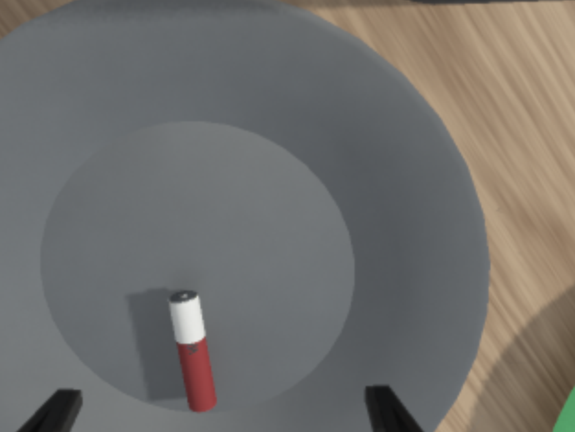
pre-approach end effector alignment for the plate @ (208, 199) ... Left by 9mm / up by 26mm
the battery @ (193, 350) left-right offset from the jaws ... Left by 15mm
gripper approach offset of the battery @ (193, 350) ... 67mm
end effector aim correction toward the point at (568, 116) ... Right by 112mm / up by 53mm
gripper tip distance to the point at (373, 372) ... 92mm
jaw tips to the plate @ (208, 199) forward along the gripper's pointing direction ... 77mm
